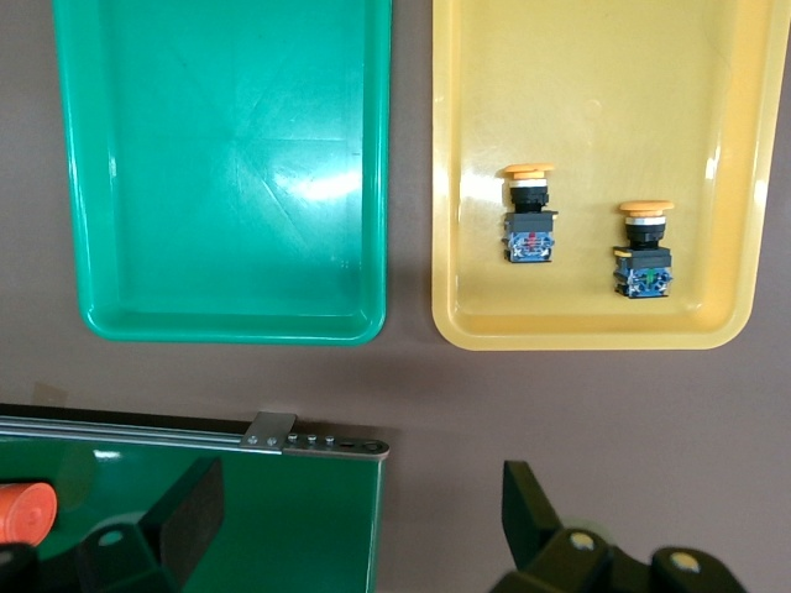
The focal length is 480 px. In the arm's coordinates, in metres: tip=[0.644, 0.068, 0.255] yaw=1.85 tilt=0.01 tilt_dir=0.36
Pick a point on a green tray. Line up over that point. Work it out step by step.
Green tray: pixel (226, 122)
Where the gripper would land: (383, 330)
Offset right in the image ≈ -0.126 m
Offset up in the image ≈ 0.175 m
Image right, in the arm's axes = (cos(yaw), sin(yaw)) = (cos(1.85), sin(1.85)) = (-0.276, 0.961)
Image up, in the arm's axes = (-sin(yaw), cos(yaw)) = (-0.961, -0.276)
Move = offset right × image right + offset up × image up = -0.126 × (-0.276, 0.961) + 0.175 × (-0.961, -0.276) = (-0.133, -0.169) m
Target = tip + move = (0.644, 0.068) + (-0.133, -0.169) = (0.511, -0.101) m
Distance to move = √((-0.133)² + (-0.169)²) = 0.215 m
Lined up before the move (within 0.02 m)? 0.215 ≥ 0.02, so no
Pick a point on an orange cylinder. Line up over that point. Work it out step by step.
Orange cylinder: pixel (29, 505)
Where the gripper would land: (383, 330)
Offset right in the image ≈ -0.261 m
Offset up in the image ≈ -0.112 m
Image right, in the arm's axes = (cos(yaw), sin(yaw)) = (cos(1.85), sin(1.85)) = (-0.276, 0.961)
Image up, in the arm's axes = (-sin(yaw), cos(yaw)) = (-0.961, -0.276)
Move = offset right × image right + offset up × image up = -0.261 × (-0.276, 0.961) + (-0.112) × (-0.961, -0.276) = (0.180, -0.220) m
Target = tip + move = (0.644, 0.068) + (0.180, -0.220) = (0.824, -0.152) m
Distance to move = √(0.180² + (-0.220)²) = 0.284 m
Lined up before the move (within 0.02 m)? 0.284 ≥ 0.02, so no
